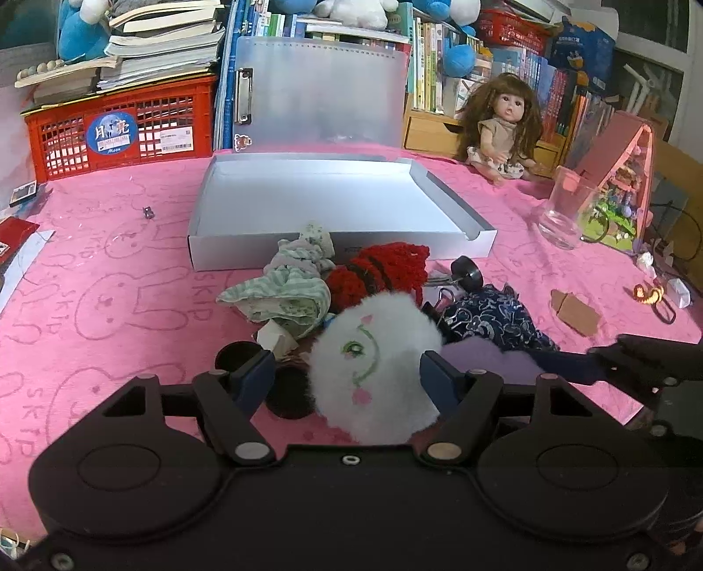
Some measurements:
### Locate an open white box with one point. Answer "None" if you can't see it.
(262,245)

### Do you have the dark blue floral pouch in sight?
Yes.

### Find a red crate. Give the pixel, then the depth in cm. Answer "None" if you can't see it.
(122,128), 42.1 cm

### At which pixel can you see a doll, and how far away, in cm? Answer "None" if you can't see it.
(506,128), 57.6 cm

